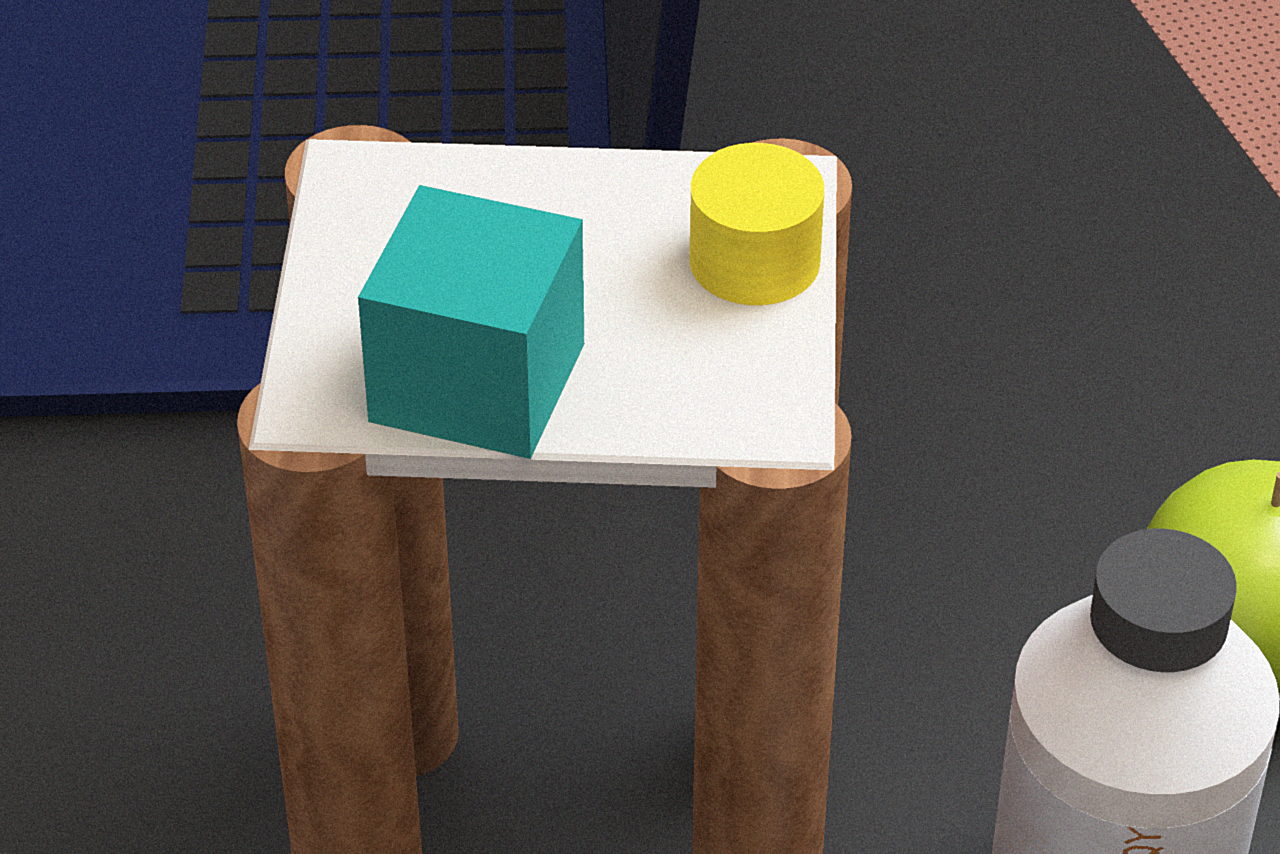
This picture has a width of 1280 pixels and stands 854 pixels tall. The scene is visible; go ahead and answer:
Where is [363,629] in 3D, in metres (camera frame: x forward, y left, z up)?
(0.653, 0.056, -0.041)

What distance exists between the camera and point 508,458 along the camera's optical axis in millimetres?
619

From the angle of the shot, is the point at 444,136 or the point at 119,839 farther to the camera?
the point at 444,136

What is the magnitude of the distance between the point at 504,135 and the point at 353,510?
0.345m

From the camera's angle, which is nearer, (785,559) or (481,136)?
(785,559)

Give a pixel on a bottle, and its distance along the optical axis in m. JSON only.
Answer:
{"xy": [1140, 713], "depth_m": 0.691}

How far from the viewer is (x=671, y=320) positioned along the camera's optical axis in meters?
0.645

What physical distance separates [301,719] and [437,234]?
0.119m

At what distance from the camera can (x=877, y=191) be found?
0.958m

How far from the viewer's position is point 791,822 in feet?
2.265

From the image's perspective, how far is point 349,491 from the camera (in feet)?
2.046

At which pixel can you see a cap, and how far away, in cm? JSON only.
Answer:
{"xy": [756, 223], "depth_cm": 63.5}

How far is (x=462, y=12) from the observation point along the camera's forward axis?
3.276ft

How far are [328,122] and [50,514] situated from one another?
0.163 metres

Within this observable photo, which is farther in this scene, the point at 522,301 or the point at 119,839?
the point at 119,839

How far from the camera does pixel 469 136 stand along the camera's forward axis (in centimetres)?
95.6

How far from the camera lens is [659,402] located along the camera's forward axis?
2.062 feet

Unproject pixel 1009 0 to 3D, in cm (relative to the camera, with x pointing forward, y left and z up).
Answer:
(102.3, -11.8, 13.6)

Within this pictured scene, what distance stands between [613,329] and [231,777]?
21.6cm
